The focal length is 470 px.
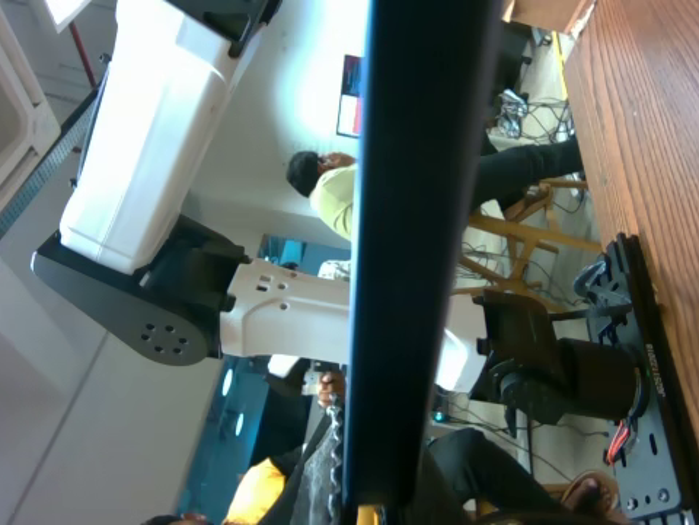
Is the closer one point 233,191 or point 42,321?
point 42,321

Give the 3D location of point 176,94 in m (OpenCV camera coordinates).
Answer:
(-0.086, -0.085, 0.244)

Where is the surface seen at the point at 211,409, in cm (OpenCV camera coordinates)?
(-109.0, 117.0, 386.2)

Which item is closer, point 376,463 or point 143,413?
point 376,463

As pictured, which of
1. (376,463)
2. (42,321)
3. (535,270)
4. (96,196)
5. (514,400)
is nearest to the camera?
(376,463)

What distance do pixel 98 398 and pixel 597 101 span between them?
158.08 inches

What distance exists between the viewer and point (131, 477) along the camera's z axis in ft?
11.510

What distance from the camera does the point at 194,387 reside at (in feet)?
12.372

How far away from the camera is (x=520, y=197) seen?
6.983 ft

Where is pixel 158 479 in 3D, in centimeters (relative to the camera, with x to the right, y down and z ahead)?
(-138.1, 157.0, 352.2)

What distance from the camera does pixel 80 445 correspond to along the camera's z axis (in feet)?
11.659

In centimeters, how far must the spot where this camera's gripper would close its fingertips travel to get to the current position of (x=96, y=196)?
25.6

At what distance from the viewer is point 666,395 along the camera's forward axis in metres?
0.346

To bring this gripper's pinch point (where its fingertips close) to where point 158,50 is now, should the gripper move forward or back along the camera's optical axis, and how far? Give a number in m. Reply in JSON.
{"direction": "forward", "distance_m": 0.137}

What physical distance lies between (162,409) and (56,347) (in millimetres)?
857

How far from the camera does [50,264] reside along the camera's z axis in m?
0.304

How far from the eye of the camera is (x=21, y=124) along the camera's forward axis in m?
2.218

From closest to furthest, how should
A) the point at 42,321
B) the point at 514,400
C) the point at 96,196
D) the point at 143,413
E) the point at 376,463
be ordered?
the point at 376,463 < the point at 96,196 < the point at 514,400 < the point at 42,321 < the point at 143,413

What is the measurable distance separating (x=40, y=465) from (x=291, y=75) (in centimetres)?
329.4

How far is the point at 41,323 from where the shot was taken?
333.2cm

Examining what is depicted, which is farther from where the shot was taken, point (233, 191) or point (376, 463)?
point (233, 191)

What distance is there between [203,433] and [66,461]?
0.922 m

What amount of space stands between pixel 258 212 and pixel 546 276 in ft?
8.547

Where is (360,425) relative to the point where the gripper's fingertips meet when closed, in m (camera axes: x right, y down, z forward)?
(-0.005, -0.015, -0.037)

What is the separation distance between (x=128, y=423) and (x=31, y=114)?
233.3 cm

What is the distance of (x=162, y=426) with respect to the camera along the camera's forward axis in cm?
364.5

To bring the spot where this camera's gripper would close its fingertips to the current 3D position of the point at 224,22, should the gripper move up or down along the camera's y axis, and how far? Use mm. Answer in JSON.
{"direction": "up", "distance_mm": 144}
